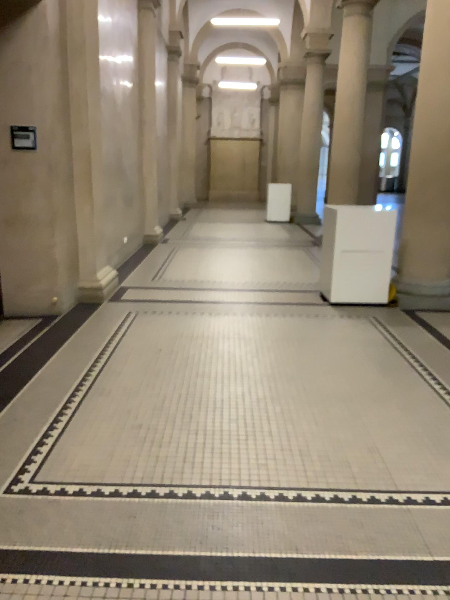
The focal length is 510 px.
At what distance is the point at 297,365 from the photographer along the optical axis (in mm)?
3645

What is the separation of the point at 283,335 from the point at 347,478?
6.67 feet

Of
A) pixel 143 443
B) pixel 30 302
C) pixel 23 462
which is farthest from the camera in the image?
pixel 30 302

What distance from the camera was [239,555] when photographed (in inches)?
73.0

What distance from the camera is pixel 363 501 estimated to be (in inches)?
85.4

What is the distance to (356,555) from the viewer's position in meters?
1.87

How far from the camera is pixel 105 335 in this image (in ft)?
13.7

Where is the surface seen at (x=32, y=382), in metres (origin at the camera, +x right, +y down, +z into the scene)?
(-1.26, 0.55, 3.30)

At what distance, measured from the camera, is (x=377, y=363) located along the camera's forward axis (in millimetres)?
3723

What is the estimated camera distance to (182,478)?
2.31m

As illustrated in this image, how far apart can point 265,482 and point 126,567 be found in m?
0.73

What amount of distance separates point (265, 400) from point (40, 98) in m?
3.22

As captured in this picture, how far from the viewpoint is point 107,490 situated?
7.25ft

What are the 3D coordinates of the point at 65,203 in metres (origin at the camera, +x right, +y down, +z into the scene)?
(-1.48, -0.87, 4.68)

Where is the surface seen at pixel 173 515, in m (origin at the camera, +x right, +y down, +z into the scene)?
(-0.21, 0.88, 2.06)

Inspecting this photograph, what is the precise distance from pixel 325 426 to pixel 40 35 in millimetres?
3865

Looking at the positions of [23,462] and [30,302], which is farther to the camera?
[30,302]

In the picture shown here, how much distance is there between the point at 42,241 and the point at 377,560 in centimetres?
385

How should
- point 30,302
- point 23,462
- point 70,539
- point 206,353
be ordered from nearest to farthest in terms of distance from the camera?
1. point 70,539
2. point 23,462
3. point 206,353
4. point 30,302

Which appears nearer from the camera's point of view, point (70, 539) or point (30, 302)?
point (70, 539)

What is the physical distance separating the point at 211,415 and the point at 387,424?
0.99m

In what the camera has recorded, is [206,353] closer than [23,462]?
No

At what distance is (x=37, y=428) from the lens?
2.69 metres
